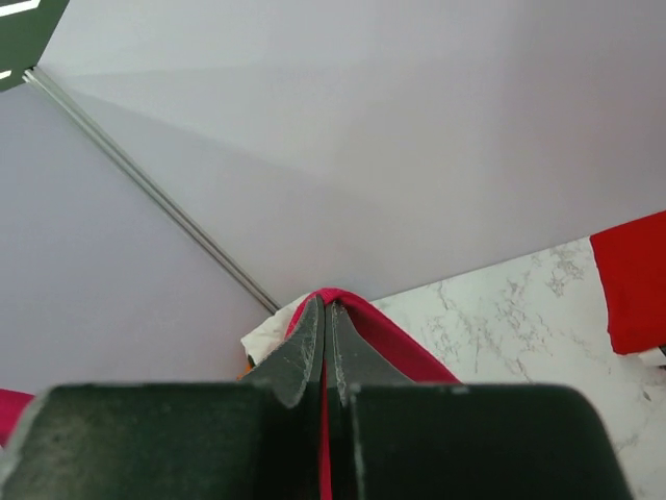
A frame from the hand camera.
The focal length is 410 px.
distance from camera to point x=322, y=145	82.3 cm
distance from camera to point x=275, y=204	97.1 cm
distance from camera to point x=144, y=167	102.2 cm
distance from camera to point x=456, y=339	80.3 cm
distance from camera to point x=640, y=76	58.3 cm
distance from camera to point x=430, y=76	67.0 cm
